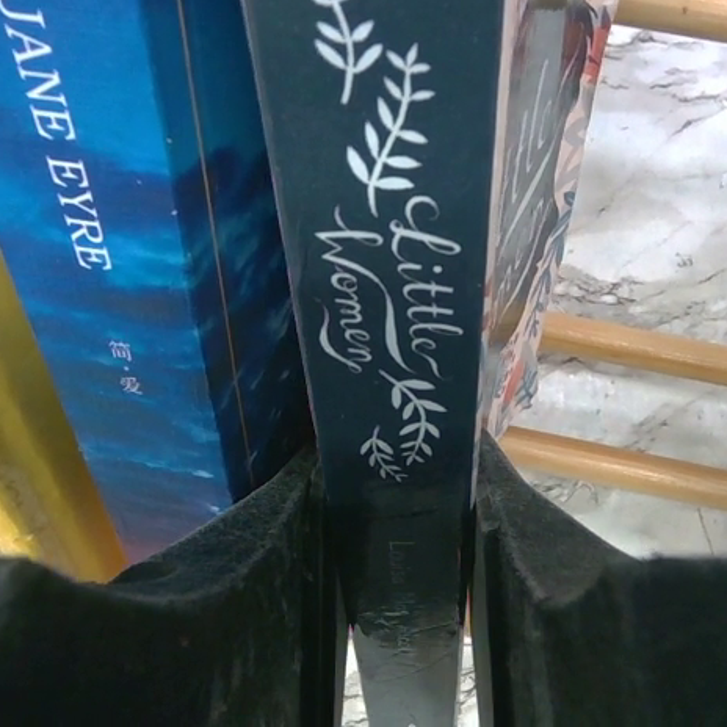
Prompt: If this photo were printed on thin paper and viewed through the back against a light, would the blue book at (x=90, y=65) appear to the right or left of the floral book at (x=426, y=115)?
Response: Right

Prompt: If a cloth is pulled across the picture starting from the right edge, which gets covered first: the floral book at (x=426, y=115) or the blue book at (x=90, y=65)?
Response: The floral book

